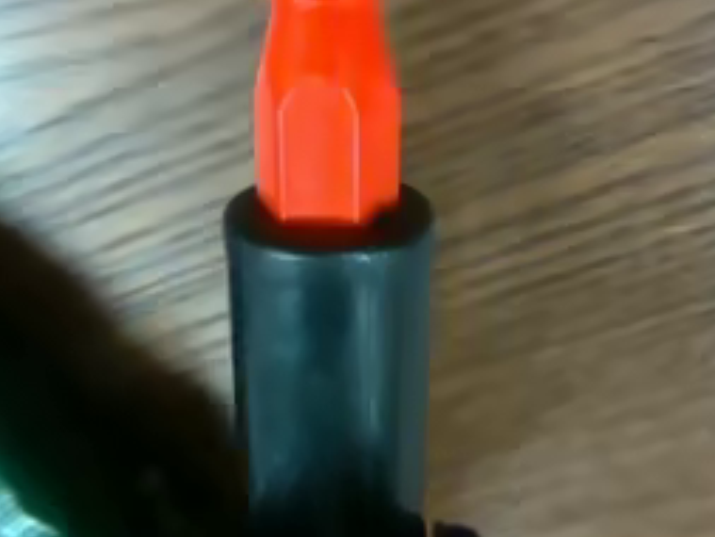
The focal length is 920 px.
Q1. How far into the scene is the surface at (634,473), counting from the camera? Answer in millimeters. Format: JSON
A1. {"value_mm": 104}

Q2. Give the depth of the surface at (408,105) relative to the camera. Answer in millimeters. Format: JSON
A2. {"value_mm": 86}

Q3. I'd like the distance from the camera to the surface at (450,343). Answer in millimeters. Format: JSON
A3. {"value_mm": 99}

